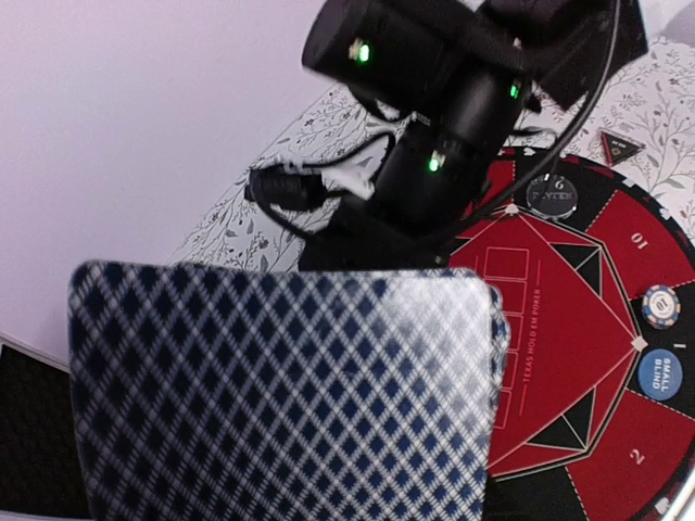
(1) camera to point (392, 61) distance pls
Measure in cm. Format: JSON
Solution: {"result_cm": 15.2}
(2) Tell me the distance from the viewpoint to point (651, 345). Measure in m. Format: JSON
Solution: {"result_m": 0.256}
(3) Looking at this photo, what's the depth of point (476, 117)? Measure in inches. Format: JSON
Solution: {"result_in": 6.8}
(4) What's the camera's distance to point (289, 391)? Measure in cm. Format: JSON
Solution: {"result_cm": 4.5}
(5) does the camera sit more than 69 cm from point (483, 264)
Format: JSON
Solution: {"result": false}
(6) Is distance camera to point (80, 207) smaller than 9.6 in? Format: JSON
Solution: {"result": false}
